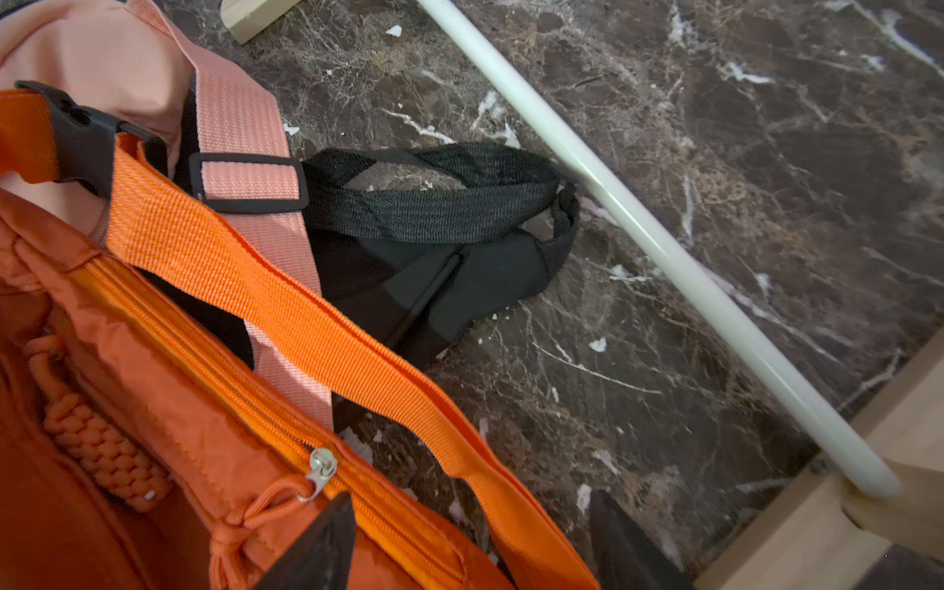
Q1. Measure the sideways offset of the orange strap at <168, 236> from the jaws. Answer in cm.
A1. 13.4 centimeters to the left

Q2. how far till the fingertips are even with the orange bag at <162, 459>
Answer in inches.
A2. approximately 1.4 inches

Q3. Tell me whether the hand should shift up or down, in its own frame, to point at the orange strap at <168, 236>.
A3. up

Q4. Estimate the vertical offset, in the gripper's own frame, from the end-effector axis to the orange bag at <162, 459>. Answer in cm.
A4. 3.6 centimeters down

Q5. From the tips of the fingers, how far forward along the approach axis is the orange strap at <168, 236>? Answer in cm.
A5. approximately 7.4 centimeters

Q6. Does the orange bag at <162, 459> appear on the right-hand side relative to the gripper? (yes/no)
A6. no

